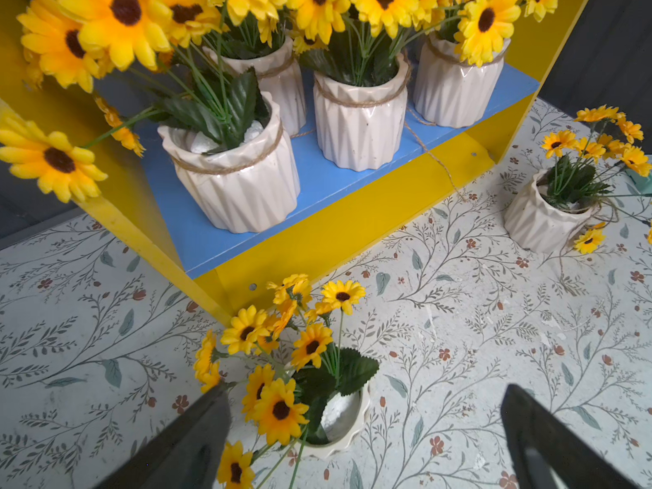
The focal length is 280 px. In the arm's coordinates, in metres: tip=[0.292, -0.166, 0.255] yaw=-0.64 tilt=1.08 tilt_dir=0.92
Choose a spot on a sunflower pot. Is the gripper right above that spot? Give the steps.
Sunflower pot: at (241, 183)
Spot straight below the gripper: (359, 428)
Error right in the picture: about -0.086 m
Error up in the picture: about 0.133 m
Picture right, in the arm's axes = (cos(yaw), sin(yaw)) = (cos(-0.64), sin(-0.64)) = (0.802, -0.597)
Picture up, in the arm's axes = (-sin(yaw), cos(yaw)) = (0.597, 0.802)
Move = error right * picture right + error up * picture up = -0.086 * (0.802, -0.597) + 0.133 * (0.597, 0.802) = (0.010, 0.158) m
New position = tip + move = (0.292, -0.166) + (0.010, 0.158) = (0.302, -0.008) m
Length of the move = sqrt(0.010^2 + 0.158^2) = 0.158 m
Lined up (within 0.02 m)? 0.158 >= 0.02, so no
